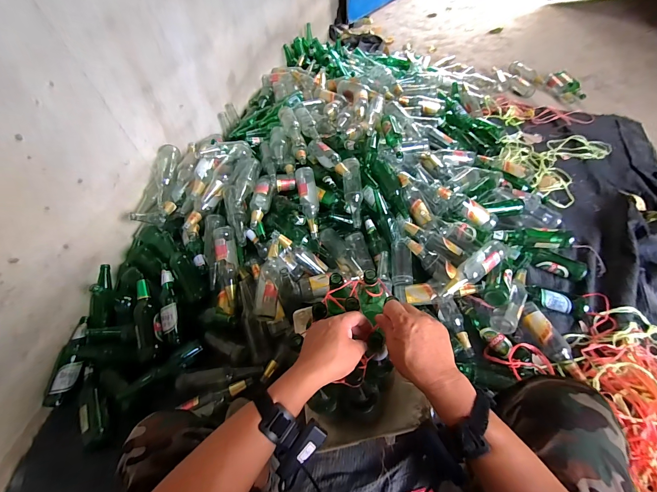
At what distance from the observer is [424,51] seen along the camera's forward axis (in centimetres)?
215.0

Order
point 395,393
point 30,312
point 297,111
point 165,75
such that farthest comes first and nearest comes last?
point 297,111 > point 165,75 > point 30,312 > point 395,393

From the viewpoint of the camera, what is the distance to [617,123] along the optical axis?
1.51 meters

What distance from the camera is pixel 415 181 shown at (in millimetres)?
1120

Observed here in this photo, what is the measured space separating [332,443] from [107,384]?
0.74 meters

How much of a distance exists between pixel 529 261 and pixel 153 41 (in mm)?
1505

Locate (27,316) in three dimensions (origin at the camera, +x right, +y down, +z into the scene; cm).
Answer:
(-84.1, 19.6, 82.6)

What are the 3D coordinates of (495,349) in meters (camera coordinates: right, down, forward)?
(0.496, 0.306, 0.876)

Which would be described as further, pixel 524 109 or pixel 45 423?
pixel 524 109

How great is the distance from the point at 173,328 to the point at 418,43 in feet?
7.94

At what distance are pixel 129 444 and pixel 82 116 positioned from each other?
91.9 cm

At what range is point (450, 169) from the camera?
3.975 ft

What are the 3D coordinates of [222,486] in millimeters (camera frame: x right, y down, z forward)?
(-116, 264, 325)

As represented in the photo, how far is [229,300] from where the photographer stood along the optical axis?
95.6cm

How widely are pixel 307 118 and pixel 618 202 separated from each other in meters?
1.27

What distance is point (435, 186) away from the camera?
3.483ft

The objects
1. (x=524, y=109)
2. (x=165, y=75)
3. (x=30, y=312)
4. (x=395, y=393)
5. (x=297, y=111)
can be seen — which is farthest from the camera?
(x=524, y=109)

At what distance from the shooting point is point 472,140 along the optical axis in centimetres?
143.8

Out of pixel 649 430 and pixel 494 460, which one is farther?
pixel 649 430

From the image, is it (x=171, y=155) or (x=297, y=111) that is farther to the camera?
(x=297, y=111)

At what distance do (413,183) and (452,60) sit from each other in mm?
1390

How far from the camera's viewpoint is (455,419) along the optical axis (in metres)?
0.35

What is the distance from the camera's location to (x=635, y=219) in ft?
3.52
